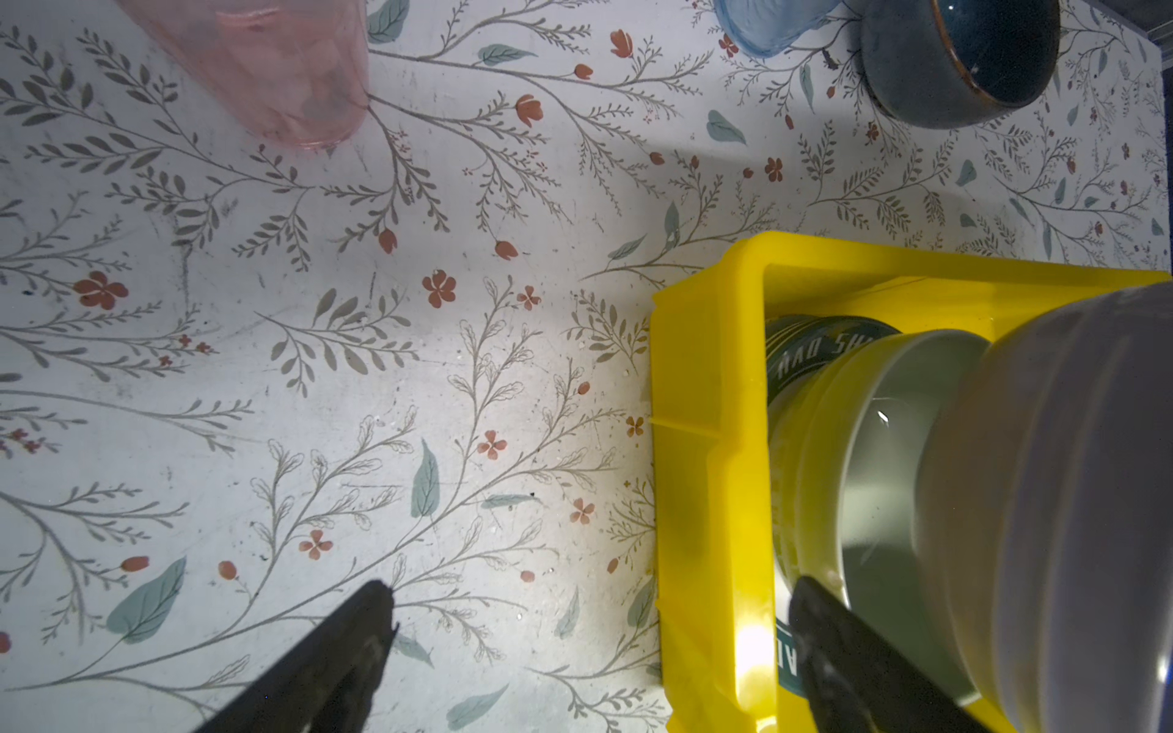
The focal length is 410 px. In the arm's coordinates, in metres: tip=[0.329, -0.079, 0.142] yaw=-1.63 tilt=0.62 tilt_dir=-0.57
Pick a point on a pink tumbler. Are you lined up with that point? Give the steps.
Pink tumbler: pixel (275, 54)
Going straight down, the gripper lands at: (500, 487)
Gap right in the image ~ -0.083 m
Gap up in the image ~ 0.145 m
Image right, in the arm's axes = (cos(yaw), sin(yaw)) = (cos(-1.63), sin(-1.63)) = (-0.059, -0.998)
Image up, in the arm's axes = (-sin(yaw), cos(yaw)) = (0.998, -0.059)
Move = gap right * image right + gap up * image up = -0.083 * (-0.059, -0.998) + 0.145 * (0.998, -0.059) = (0.150, 0.074) m
Goal = tip + move = (0.329, -0.079) + (0.150, 0.074) = (0.479, -0.005) m
Distance to move = sqrt(0.150**2 + 0.074**2) = 0.167 m
Lined up (within 0.02 m)? 0.167 >= 0.02, so no
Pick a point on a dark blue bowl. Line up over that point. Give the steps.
Dark blue bowl: pixel (922, 52)
Going straight down, the gripper lands at: (500, 487)
Gap right in the image ~ 0.259 m
Gap up in the image ~ 0.252 m
Image right, in the arm's axes = (cos(yaw), sin(yaw)) = (cos(-1.63), sin(-1.63)) = (-0.059, -0.998)
Image up, in the arm's axes = (-sin(yaw), cos(yaw)) = (0.998, -0.059)
Move = gap right * image right + gap up * image up = 0.259 * (-0.059, -0.998) + 0.252 * (0.998, -0.059) = (0.236, -0.273) m
Goal = tip + move = (0.329, -0.079) + (0.236, -0.273) = (0.565, -0.352) m
Distance to move = sqrt(0.236**2 + (-0.273)**2) = 0.361 m
Lined up to begin with (within 0.02 m)? 0.361 >= 0.02, so no
